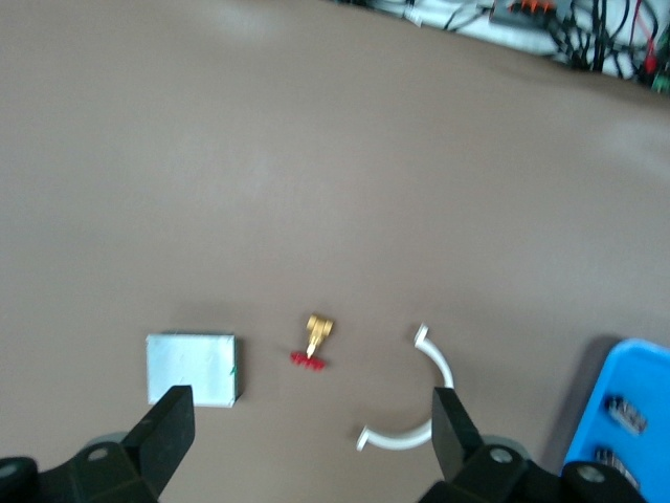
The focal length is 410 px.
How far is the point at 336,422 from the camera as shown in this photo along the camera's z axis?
60.7 centimetres

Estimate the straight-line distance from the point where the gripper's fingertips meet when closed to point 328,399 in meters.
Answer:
0.468

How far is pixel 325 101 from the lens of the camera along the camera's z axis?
59.0 centimetres

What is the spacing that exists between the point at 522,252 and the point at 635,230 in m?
0.158

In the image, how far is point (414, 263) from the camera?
589mm

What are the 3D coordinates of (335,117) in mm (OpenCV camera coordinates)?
(-4, -201, 590)

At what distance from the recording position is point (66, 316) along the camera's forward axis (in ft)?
2.077

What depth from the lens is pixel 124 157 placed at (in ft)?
2.022

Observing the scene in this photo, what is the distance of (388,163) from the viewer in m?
0.587

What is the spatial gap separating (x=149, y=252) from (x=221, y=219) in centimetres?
12.5

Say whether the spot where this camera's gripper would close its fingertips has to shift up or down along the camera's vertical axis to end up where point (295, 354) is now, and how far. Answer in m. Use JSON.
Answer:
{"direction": "down", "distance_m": 0.078}

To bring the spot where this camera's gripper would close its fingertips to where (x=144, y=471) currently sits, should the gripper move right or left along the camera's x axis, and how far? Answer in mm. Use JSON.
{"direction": "left", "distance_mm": 45}

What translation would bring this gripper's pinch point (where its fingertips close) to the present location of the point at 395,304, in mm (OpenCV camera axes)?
(93, 8, 429)

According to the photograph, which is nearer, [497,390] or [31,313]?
[497,390]

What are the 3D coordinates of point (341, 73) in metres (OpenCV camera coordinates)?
(0.005, -0.264, 0.586)

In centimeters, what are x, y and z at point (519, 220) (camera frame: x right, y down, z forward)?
(25.8, -5.0, 57.5)

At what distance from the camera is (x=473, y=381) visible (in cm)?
58.8

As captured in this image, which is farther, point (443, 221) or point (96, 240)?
point (96, 240)

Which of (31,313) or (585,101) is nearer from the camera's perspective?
(585,101)

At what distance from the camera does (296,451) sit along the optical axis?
61.3cm

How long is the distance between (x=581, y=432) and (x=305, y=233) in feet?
1.549

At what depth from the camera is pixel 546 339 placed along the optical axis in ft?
1.895

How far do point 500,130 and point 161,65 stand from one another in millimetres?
509

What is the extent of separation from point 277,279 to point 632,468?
57.5 centimetres

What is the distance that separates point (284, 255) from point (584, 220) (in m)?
0.432
